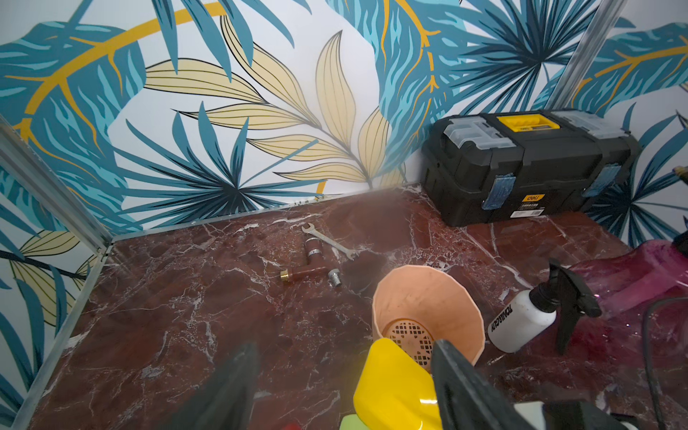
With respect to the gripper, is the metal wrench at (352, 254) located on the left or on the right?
right
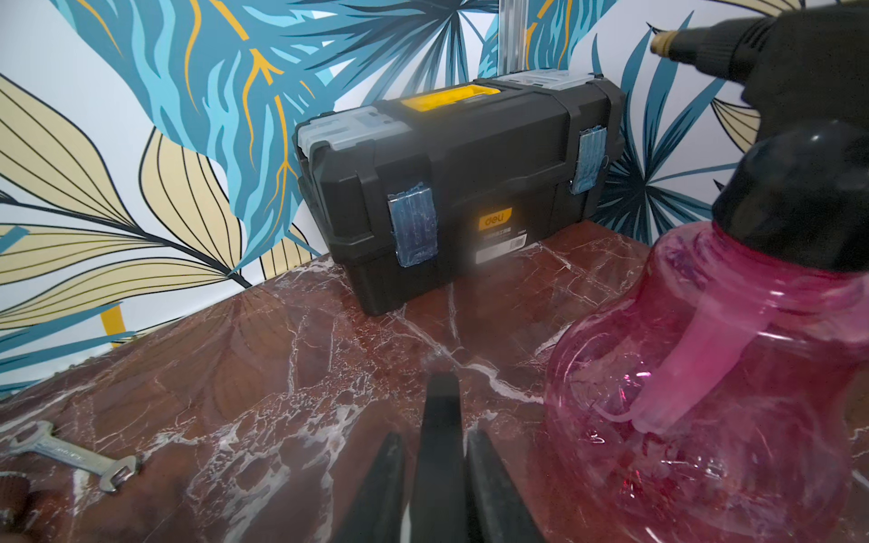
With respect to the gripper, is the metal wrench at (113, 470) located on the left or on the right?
left
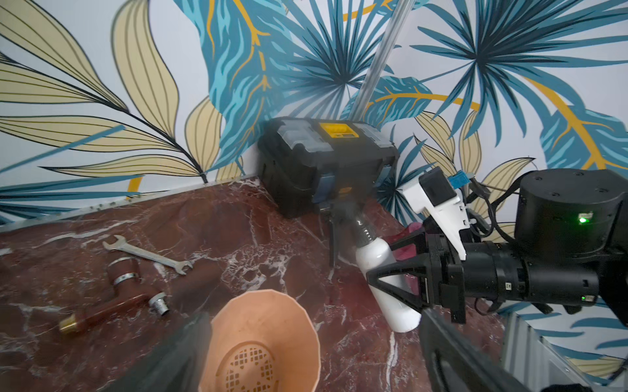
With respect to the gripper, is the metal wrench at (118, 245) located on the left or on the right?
left
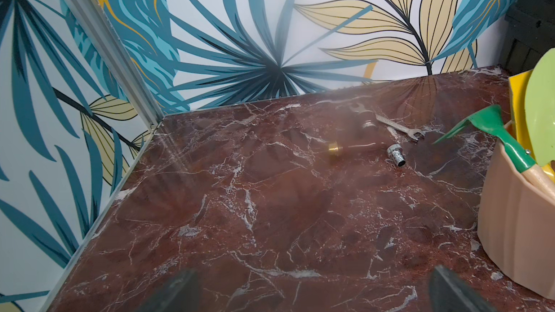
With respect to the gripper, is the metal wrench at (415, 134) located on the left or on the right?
right
